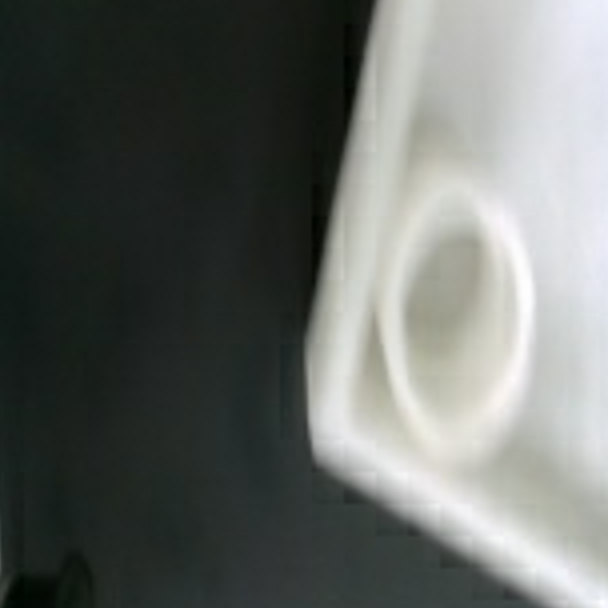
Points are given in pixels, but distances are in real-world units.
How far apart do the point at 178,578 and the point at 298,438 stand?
0.04 m

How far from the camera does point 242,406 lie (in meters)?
0.17

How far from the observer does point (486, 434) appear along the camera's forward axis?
5.70 inches

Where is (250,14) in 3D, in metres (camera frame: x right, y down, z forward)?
(-0.013, -0.040, 0.153)

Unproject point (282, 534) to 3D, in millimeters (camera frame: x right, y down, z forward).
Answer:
(-6, 36, 175)

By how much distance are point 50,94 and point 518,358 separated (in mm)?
118

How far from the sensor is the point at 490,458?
173mm

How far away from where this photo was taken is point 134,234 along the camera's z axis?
16.1cm

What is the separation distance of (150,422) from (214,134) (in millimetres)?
47

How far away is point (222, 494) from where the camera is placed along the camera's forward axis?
0.17 meters

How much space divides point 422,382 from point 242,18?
0.07m

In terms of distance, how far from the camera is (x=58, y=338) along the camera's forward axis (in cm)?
16.5

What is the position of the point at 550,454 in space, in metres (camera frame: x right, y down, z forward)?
(0.068, 0.023, 0.174)

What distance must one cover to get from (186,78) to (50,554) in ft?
0.27

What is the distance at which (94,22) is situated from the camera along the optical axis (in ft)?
0.50

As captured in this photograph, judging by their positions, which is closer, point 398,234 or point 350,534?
point 398,234

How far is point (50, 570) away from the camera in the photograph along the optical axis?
0.573 ft

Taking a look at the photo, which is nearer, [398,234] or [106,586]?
[398,234]

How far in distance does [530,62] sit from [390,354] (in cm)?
5.6

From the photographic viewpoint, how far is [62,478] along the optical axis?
0.17 metres
